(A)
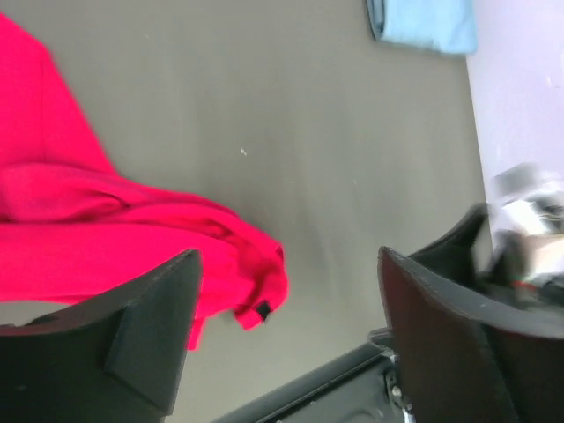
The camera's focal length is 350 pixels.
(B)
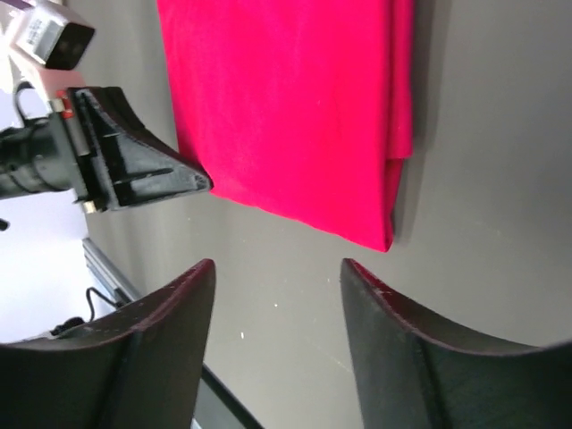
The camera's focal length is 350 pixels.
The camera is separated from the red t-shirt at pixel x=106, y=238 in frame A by 32.2 cm.
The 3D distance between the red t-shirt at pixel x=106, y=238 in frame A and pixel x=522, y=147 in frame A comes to 74.4 cm.
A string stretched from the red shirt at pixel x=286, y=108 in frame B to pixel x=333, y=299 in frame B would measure 14.4 cm.
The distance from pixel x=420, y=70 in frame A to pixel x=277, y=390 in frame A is 55.8 cm.
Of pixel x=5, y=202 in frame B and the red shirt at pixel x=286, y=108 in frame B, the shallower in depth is the red shirt at pixel x=286, y=108 in frame B.
